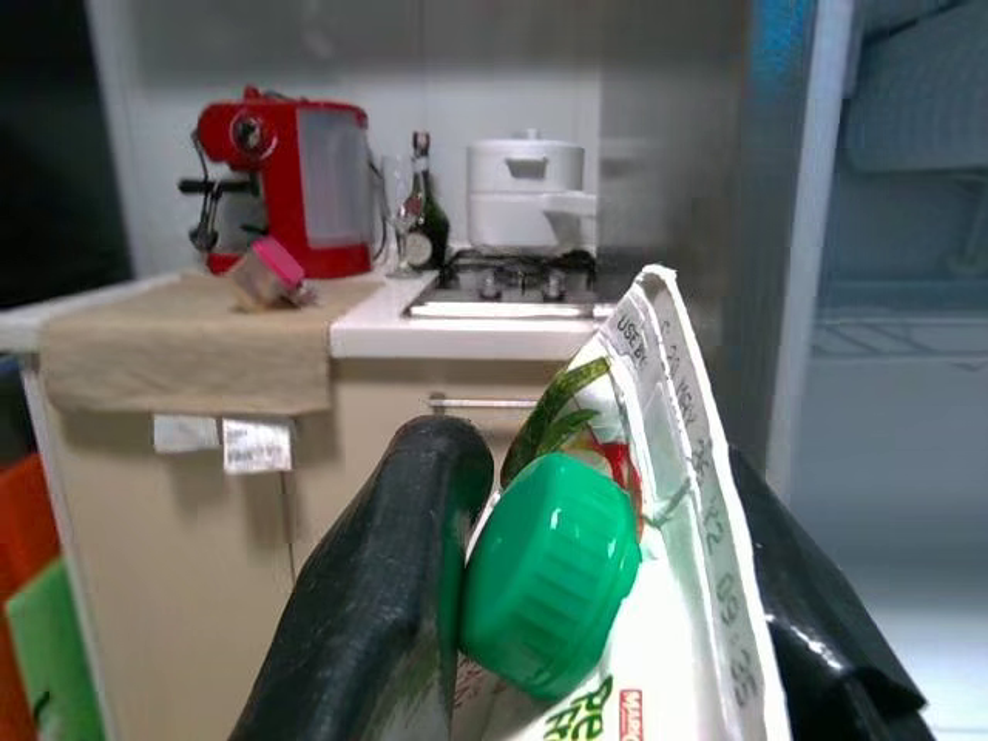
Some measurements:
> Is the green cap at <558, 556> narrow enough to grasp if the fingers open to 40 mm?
Yes.
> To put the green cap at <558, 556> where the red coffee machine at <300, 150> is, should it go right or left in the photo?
Left.
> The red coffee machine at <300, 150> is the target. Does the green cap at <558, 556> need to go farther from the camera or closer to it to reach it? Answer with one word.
Farther.
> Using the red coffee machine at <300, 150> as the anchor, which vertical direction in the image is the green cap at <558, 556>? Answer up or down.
Down.
